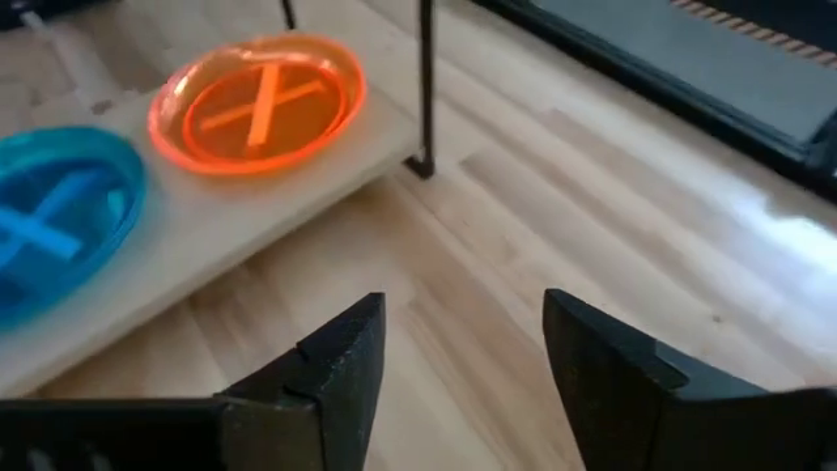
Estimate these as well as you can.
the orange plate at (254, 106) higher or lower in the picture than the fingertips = higher
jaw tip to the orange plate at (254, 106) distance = 11.3 in
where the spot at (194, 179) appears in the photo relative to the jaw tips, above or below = above
